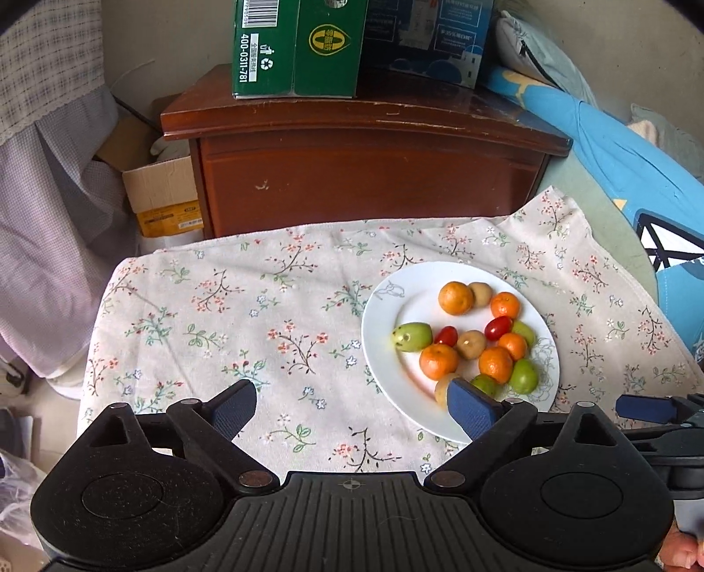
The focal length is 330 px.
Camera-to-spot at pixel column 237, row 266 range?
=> 0.337 metres.
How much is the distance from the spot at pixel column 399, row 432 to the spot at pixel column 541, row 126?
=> 0.405 metres.
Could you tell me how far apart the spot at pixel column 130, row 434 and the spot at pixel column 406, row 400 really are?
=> 0.212 metres.
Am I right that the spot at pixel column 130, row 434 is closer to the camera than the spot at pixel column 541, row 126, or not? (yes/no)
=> Yes.
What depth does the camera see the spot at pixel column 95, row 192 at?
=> 0.336 metres.
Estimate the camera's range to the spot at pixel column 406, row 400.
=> 0.250 metres.
